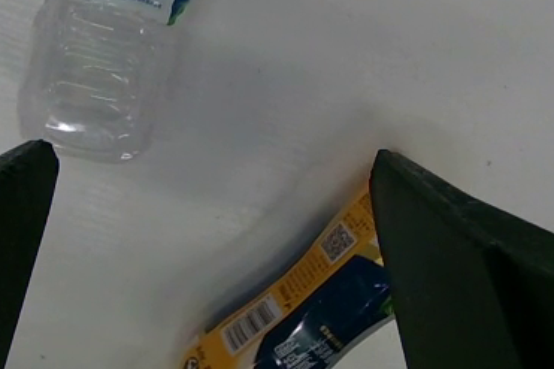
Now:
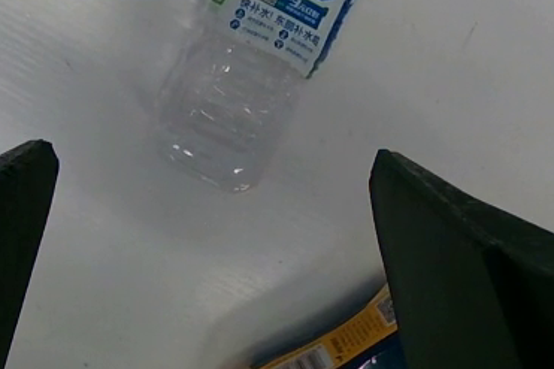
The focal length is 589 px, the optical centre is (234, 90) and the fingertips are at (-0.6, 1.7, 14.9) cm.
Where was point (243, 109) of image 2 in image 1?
[104, 73]
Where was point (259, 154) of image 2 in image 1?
[136, 117]
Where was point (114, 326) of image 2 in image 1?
[59, 314]
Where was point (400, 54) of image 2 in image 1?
out of view
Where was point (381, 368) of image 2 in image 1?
[331, 308]
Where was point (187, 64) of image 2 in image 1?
[36, 37]
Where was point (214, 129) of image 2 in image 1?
[79, 100]
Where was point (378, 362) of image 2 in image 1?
[326, 302]
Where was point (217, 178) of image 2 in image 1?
[100, 150]
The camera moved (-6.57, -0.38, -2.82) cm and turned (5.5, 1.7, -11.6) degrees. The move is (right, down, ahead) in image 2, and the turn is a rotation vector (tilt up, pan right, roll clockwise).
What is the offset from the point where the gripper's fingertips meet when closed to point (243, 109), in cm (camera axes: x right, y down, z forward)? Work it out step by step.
In image 1: (104, 73)
Lens distortion: small
Corrected for the turn = (104, 73) rotated by (-5.5, -1.7, 11.6) degrees = (86, 102)
Parallax in x = 86 − 243 = -157 px
Pixels from centre = 86 − 234 = -148 px
Depth = (focal length × move right − pixels from centre × move ahead) ÷ parallax = (589 × (-6.57) − (-148) × (-2.82)) ÷ (-157) = (-3869.73 − 417.36) ÷ (-157) = -4287.09 ÷ (-157) = 27.3 cm
Right of the camera = (x − centre x) × depth ÷ focal length = (243 − 234) × 27.3 ÷ 589 = 0.4 cm
Down from the camera = (y − centre y) × depth ÷ focal length = (109 − 90) × 27.3 ÷ 589 = 0.9 cm
Offset = (right, down, depth) − fingertips = (0.4, 0.9, 27.3) − (-0.6, 1.7, 14.9) = (1.0, -0.8, 12.4) cm
Between the fingers? no
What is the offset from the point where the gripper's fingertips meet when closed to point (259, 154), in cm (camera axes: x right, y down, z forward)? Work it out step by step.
In image 1: (136, 117)
Lens distortion: small
Corrected for the turn = (136, 117) rotated by (-5.5, -1.7, 11.6) degrees = (108, 152)
Parallax in x = 108 − 259 = -151 px
Pixels from centre = 108 − 234 = -126 px
Depth = (focal length × move right − pixels from centre × move ahead) ÷ parallax = (589 × (-6.57) − (-126) × (-2.82)) ÷ (-151) = (-3869.73 − 355.32) ÷ (-151) = -4225.05 ÷ (-151) = 28.0 cm
Right of the camera = (x − centre x) × depth ÷ focal length = (259 − 234) × 28.0 ÷ 589 = 1.2 cm
Down from the camera = (y − centre y) × depth ÷ focal length = (154 − 90) × 28.0 ÷ 589 = 3.0 cm
Offset = (right, down, depth) − fingertips = (1.2, 3.0, 28.0) − (-0.6, 1.7, 14.9) = (1.8, 1.3, 13.1) cm
Between the fingers? no
